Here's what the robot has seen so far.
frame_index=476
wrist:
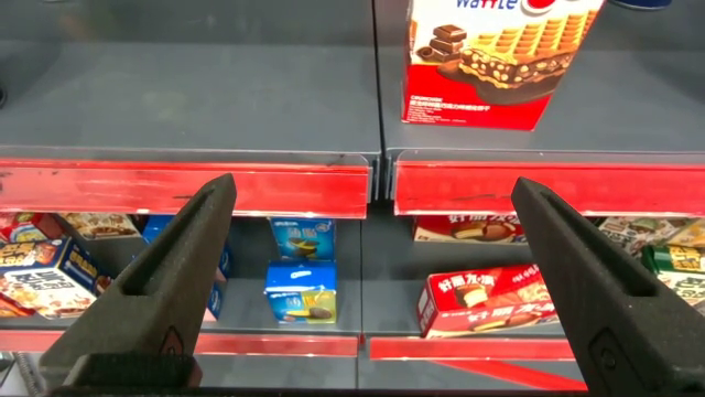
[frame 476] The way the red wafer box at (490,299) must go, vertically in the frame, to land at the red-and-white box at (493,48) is up.
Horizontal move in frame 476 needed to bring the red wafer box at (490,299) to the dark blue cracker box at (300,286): left.
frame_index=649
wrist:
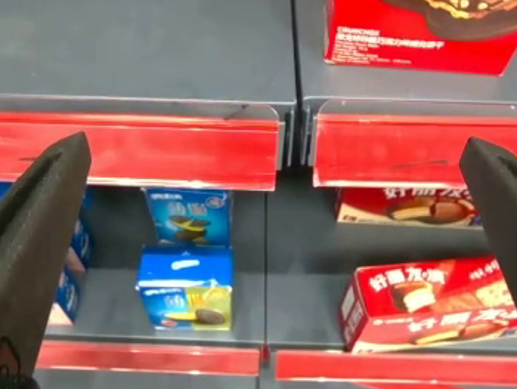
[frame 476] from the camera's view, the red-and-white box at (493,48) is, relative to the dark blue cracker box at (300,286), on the right.
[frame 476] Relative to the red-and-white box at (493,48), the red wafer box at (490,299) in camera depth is farther.
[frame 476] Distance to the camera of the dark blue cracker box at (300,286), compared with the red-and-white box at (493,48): farther.
